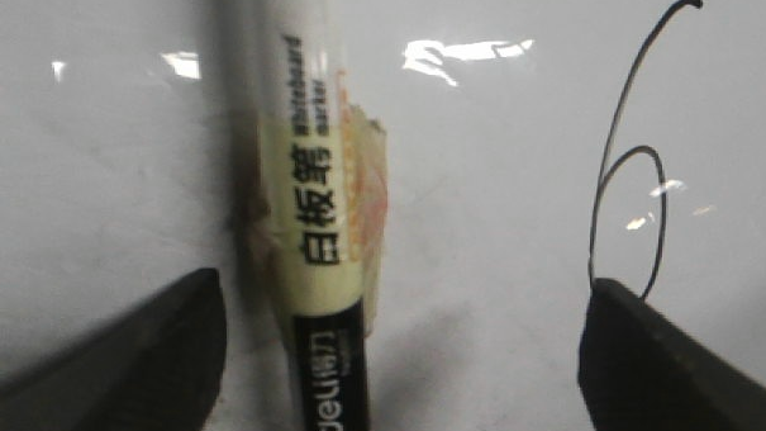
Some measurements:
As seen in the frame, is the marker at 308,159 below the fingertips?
No.
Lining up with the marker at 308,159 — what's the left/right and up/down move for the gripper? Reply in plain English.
1.5cm to the left and 3.4cm up to line up with the marker at 308,159.
